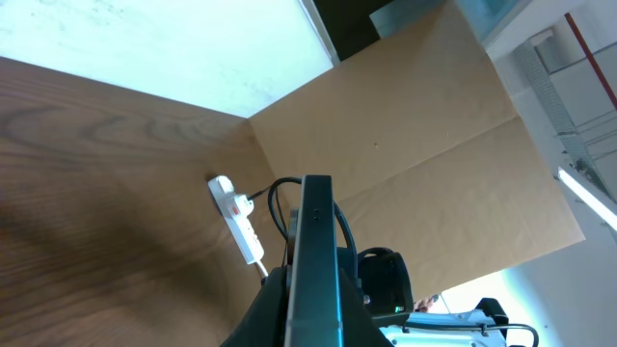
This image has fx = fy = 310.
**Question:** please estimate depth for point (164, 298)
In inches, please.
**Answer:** Approximately 17.8 inches.

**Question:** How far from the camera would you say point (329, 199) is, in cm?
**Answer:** Maybe 10.2 centimetres.

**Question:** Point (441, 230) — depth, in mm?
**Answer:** Estimated at 961 millimetres.

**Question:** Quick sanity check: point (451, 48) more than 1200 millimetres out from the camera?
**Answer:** no

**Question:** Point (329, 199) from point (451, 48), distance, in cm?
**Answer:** Roughly 99.1 centimetres.

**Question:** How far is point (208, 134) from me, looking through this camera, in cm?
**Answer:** I'd say 81.7 centimetres.

